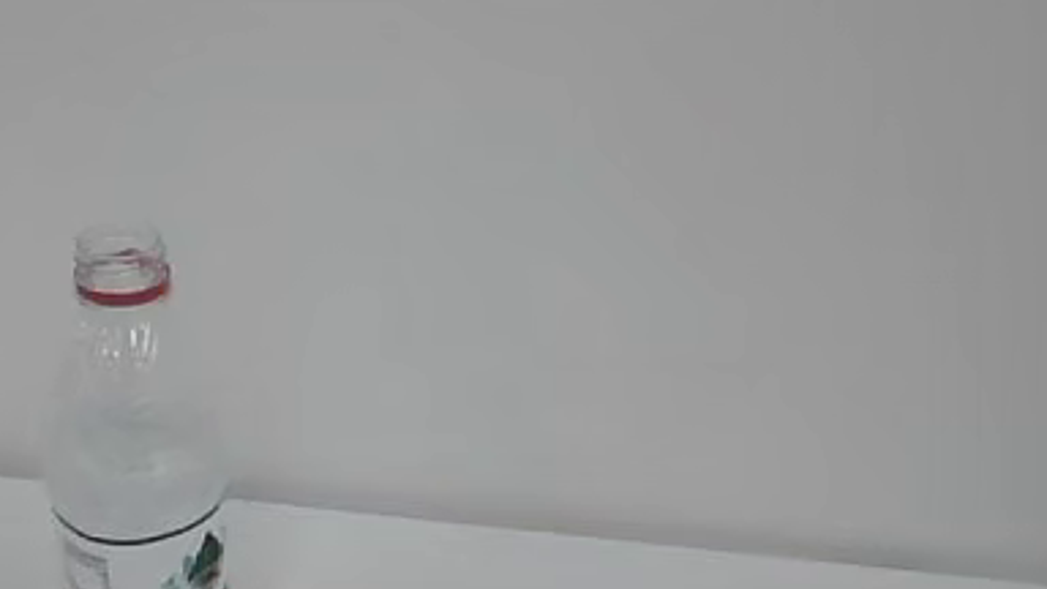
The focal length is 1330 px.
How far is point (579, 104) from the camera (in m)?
0.573
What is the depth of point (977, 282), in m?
0.591
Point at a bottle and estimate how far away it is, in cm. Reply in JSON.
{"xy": [137, 481], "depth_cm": 45.9}
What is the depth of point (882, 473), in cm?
64.8
